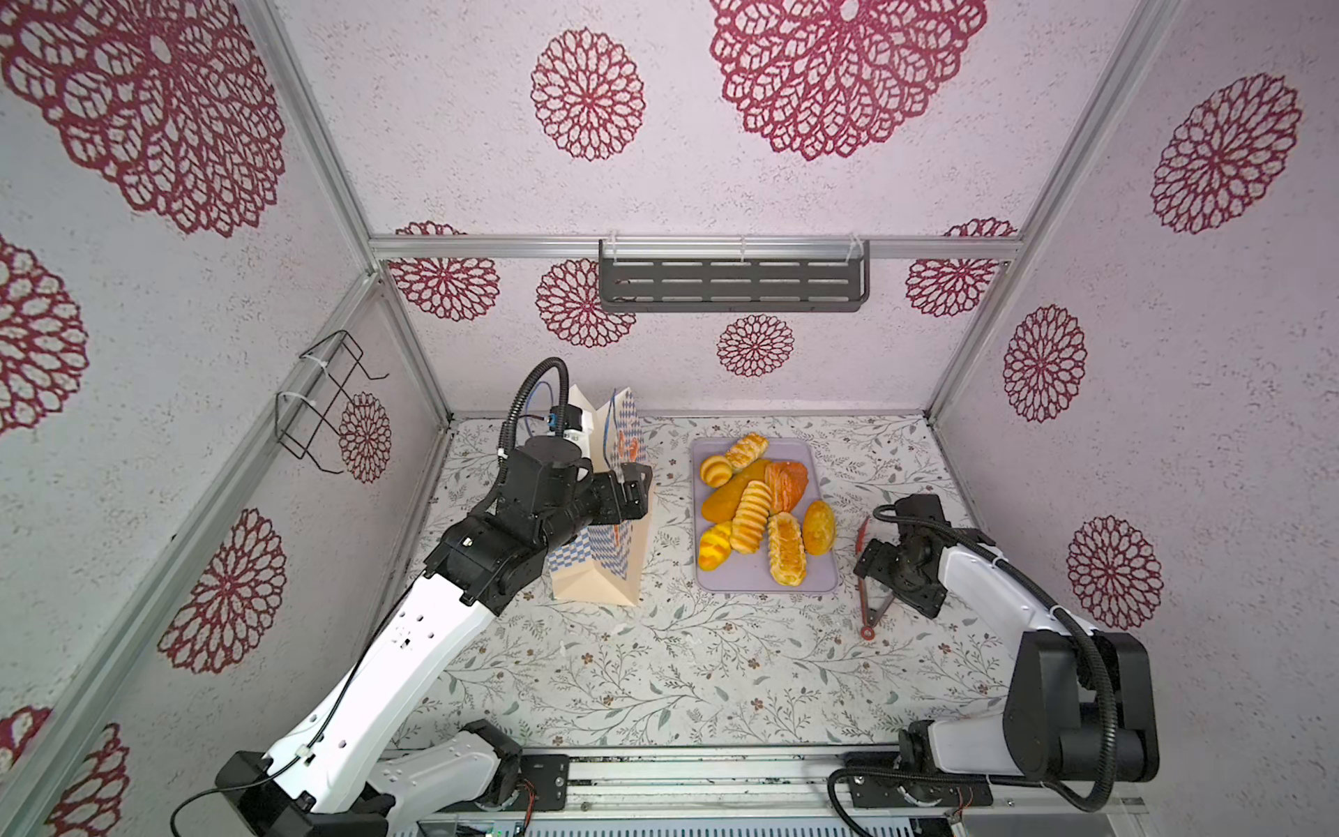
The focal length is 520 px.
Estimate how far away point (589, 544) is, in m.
0.859
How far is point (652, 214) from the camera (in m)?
0.919
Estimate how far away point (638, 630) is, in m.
0.908
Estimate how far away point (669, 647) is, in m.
0.887
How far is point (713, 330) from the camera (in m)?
1.124
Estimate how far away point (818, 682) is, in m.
0.851
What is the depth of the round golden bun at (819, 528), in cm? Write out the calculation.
Edge pixels: (819, 500), (819, 556)
Physical size: about 11.2 cm
Size in the image = 556 - 500 = 56 px
Depth = focal length * physical size / size in the image = 520 * 11.2 / 56 = 104.0 cm
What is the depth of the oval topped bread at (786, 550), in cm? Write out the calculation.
Edge pixels: (784, 512), (789, 587)
Physical size: about 14.4 cm
Size in the image = sqrt((789 - 784)^2 + (587 - 512)^2) = 75 px
Depth = focal length * physical size / size in the image = 520 * 14.4 / 75 = 99.8 cm
